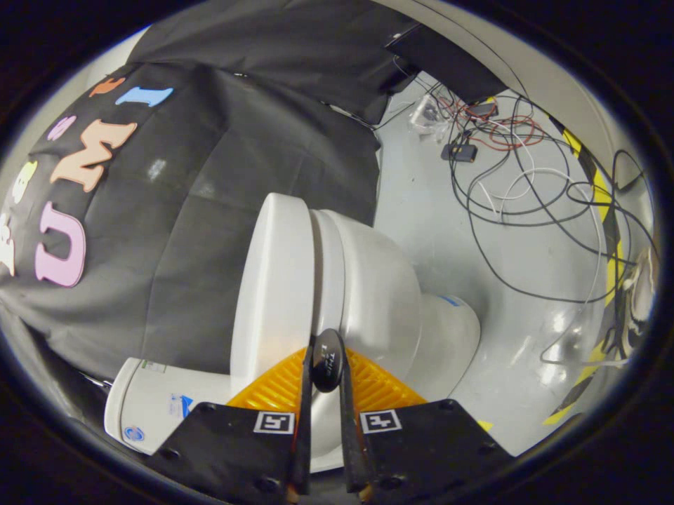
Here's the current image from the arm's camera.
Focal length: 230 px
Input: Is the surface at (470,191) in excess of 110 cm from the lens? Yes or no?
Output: No.
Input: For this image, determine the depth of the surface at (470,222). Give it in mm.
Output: 472 mm.
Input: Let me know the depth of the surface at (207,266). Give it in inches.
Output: 24.2 in.
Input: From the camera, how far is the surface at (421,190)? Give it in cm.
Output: 66.5 cm.
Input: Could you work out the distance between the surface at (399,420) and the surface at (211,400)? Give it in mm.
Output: 503 mm.
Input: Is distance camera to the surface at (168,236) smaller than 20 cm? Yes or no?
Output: No.
